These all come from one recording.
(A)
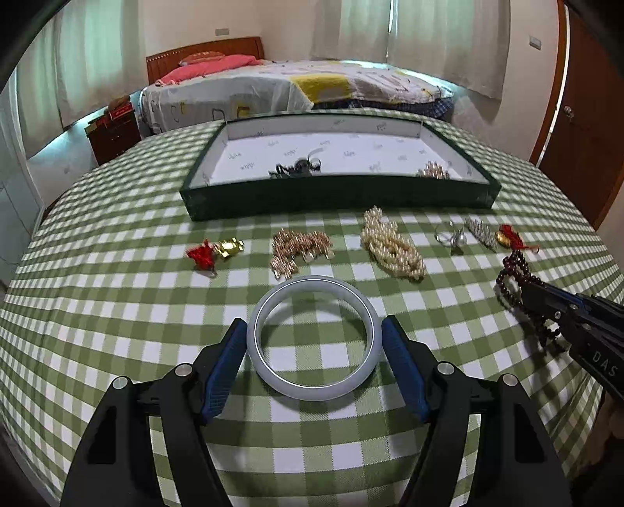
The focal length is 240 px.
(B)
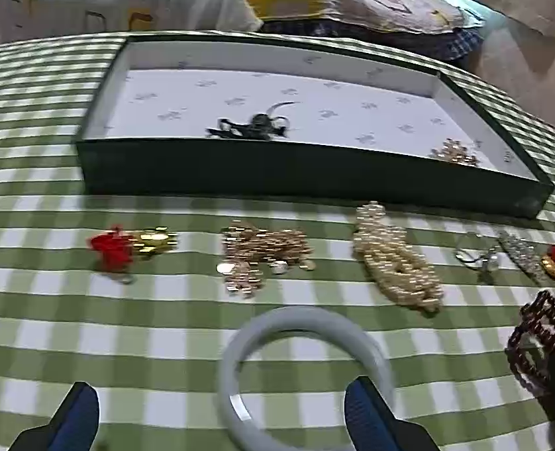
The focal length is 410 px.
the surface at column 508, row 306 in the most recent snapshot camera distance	205 mm
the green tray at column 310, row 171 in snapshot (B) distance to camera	226 mm
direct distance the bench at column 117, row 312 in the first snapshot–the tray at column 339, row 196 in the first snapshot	207 mm
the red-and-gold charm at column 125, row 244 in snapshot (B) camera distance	176 mm
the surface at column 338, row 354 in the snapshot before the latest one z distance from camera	126 mm
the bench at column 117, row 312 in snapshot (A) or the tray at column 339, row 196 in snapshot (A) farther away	The tray
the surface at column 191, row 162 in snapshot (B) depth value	210 mm
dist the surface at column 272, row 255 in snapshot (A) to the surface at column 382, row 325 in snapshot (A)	95 mm
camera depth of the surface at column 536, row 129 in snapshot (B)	486 mm
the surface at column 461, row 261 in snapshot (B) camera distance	225 mm
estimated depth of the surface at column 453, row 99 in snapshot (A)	1222 mm
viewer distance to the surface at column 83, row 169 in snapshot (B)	200 mm
